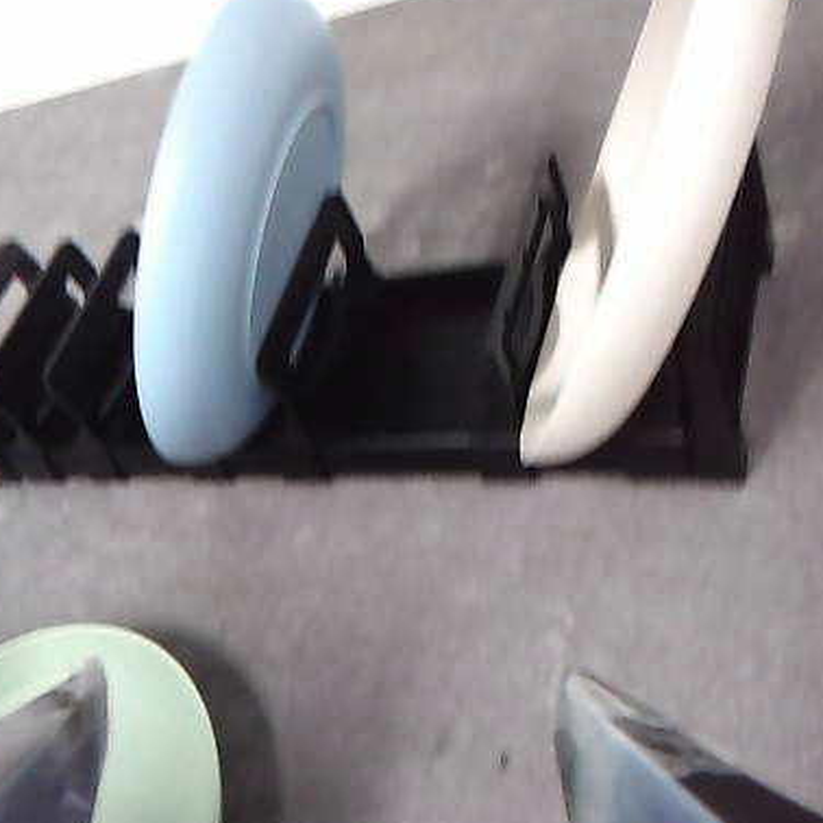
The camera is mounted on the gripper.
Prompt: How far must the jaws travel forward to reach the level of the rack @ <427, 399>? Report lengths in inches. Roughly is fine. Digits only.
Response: 12

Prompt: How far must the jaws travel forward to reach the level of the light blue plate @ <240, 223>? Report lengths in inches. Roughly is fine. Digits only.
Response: 9

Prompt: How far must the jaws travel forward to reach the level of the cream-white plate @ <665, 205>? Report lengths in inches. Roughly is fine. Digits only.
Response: 5

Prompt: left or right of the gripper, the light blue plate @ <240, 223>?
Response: left

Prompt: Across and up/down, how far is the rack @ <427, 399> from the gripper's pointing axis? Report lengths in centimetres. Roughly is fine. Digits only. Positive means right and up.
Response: [4, -4]

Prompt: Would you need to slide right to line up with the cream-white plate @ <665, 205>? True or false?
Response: true

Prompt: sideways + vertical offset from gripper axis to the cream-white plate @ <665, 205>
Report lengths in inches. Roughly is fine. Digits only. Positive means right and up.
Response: [3, 2]

